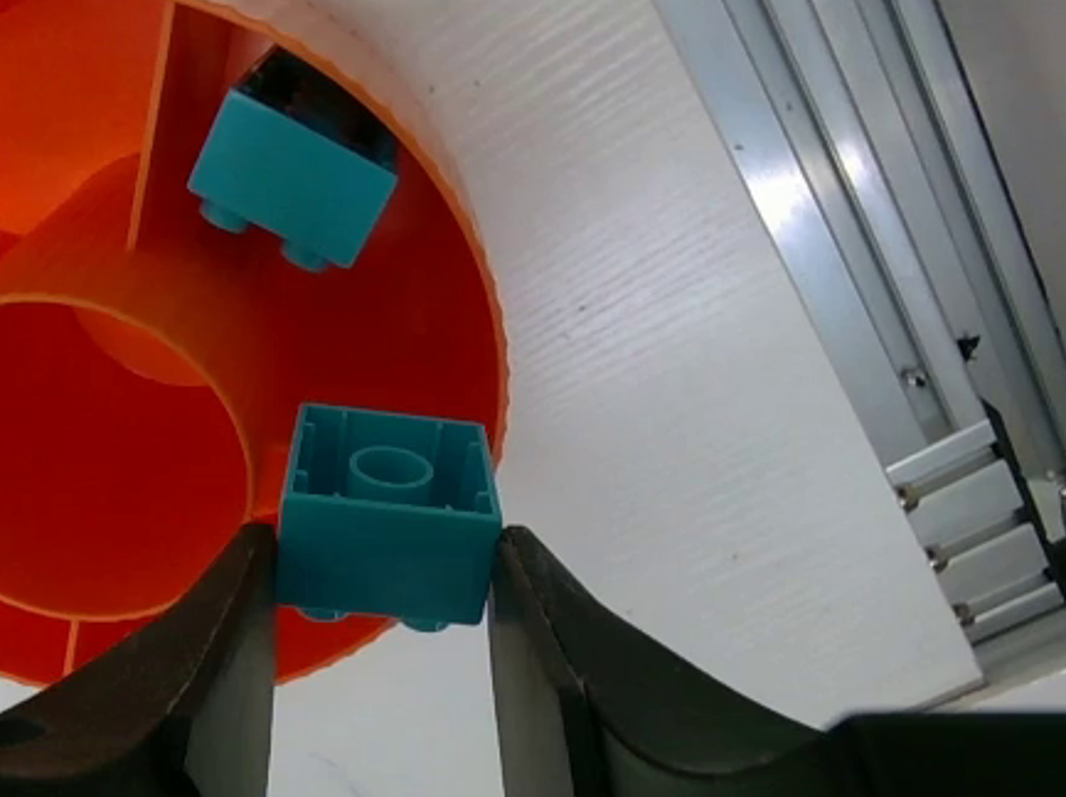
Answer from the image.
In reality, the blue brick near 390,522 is 3.1 cm wide.
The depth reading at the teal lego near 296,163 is 16.3 cm.
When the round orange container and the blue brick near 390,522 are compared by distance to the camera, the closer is the blue brick.
